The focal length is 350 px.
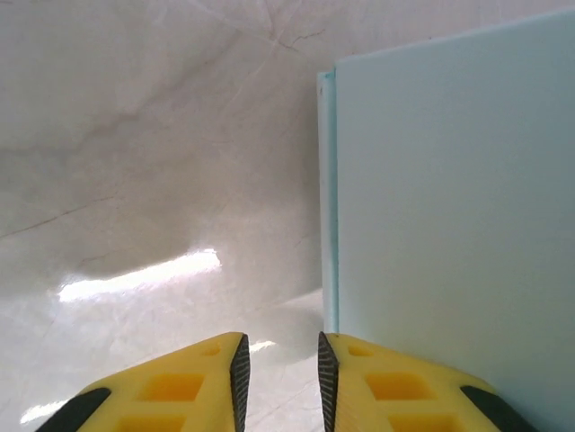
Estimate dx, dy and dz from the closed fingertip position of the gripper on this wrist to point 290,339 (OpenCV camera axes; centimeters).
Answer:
(0.3, 1.6, 5.5)

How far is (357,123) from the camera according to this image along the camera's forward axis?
0.087 m

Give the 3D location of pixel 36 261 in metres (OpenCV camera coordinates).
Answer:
(-0.063, 0.011, 0.089)

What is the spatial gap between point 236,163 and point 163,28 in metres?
0.038

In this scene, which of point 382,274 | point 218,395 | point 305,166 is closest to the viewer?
point 218,395

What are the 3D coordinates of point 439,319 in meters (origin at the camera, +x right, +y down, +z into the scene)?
(0.033, 0.021, 0.073)

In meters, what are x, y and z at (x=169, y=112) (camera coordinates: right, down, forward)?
(-0.028, -0.026, 0.089)

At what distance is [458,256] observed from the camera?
2.64 inches

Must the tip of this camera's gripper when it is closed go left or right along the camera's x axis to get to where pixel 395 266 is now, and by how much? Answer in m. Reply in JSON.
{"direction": "right", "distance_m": 0.025}

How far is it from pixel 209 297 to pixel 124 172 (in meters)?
0.051

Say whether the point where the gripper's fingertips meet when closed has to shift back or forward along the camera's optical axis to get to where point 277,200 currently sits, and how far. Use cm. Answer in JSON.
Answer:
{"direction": "forward", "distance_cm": 2.2}

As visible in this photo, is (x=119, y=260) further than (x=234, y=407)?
Yes

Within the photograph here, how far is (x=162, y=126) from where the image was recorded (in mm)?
89

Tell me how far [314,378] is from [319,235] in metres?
0.080

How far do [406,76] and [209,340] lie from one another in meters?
0.072

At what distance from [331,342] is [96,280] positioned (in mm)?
67

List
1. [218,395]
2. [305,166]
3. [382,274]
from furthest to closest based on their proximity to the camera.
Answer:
[305,166] → [382,274] → [218,395]

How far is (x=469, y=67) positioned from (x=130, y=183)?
8.0 centimetres

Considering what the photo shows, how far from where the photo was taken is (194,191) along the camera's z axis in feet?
0.329

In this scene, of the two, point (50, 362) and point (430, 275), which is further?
point (50, 362)

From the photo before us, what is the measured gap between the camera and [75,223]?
0.293 ft

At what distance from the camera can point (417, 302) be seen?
3.03 inches

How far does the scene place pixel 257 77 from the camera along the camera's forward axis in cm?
9.5

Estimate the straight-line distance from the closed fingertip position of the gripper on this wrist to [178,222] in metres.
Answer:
0.047

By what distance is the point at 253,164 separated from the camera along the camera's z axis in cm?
10.5

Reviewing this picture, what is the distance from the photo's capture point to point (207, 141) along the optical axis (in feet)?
0.315
